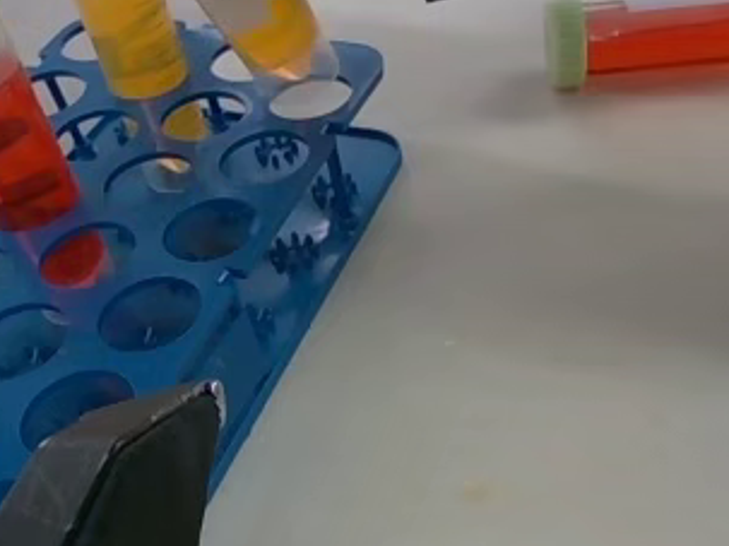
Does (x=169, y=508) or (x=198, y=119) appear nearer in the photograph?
(x=169, y=508)

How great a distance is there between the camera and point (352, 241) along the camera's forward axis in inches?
13.09

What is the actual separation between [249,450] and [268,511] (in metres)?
0.025

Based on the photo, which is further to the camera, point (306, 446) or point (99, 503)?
point (306, 446)

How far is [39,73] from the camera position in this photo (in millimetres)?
373

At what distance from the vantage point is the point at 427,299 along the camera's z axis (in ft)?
1.047

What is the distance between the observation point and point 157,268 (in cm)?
27.3

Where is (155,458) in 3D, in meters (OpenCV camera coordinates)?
(-0.018, 0.016, 0.082)

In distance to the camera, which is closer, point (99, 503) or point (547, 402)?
point (99, 503)

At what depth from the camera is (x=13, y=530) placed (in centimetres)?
6.8

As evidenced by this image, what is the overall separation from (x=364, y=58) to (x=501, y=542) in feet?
0.558

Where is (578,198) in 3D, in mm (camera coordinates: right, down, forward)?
(77, -27, 339)

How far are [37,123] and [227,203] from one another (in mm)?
57

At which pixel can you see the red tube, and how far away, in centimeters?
(691, 32), 35.8 centimeters

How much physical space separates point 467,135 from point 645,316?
0.123m

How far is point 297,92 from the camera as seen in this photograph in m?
0.317

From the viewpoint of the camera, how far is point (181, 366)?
24.6cm

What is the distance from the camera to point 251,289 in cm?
30.1
